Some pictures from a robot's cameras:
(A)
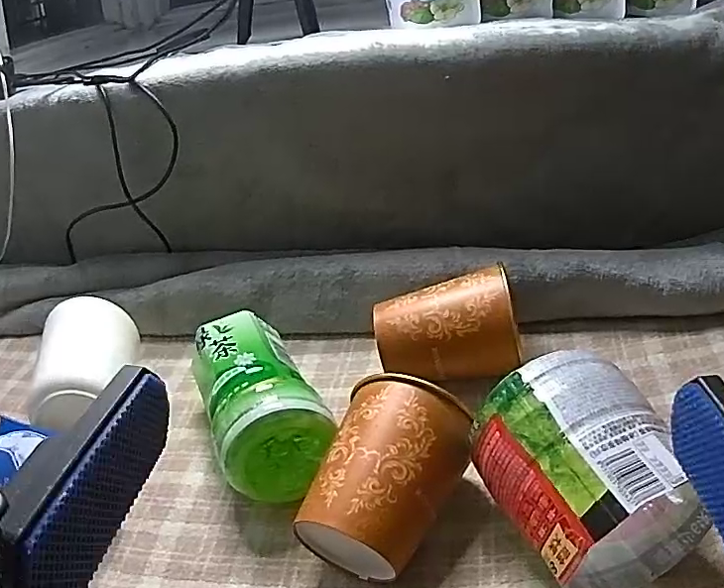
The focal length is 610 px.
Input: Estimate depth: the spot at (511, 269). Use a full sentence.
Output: The range from the camera to the spot at (511, 269) is 0.41 meters.
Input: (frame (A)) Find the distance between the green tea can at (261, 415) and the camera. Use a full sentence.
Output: The green tea can at (261, 415) appears at a camera distance of 0.29 meters.
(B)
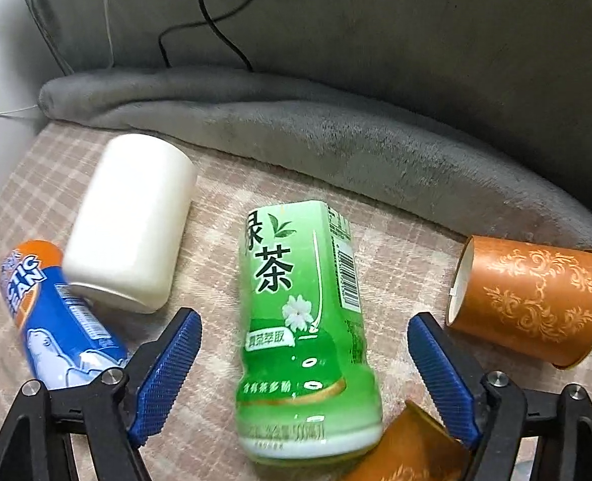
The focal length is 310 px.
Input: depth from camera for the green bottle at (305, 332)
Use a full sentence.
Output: The camera sees the green bottle at (305, 332) at a depth of 0.12 meters.
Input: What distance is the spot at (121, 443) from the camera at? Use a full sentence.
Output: Seen from the camera, the spot at (121, 443) lies at a depth of 0.05 meters.
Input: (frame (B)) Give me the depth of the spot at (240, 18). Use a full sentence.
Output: In camera coordinates, the spot at (240, 18) has a depth of 0.17 meters.
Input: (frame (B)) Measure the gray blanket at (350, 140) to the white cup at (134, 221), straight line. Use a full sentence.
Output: The Euclidean distance from the gray blanket at (350, 140) to the white cup at (134, 221) measures 0.14 meters.
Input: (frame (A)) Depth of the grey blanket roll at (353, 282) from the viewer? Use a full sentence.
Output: From the lens, the grey blanket roll at (353, 282) is about 0.44 meters away.
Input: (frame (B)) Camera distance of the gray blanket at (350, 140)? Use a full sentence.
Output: Looking through the camera, the gray blanket at (350, 140) is about 0.19 meters away.
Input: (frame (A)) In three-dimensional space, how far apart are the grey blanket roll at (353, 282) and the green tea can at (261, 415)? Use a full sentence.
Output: The real-world distance between the grey blanket roll at (353, 282) and the green tea can at (261, 415) is approximately 0.17 meters.
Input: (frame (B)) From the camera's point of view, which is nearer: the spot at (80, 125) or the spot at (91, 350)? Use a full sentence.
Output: Of the spot at (91, 350) and the spot at (80, 125), the one nearer the lens is the spot at (91, 350).
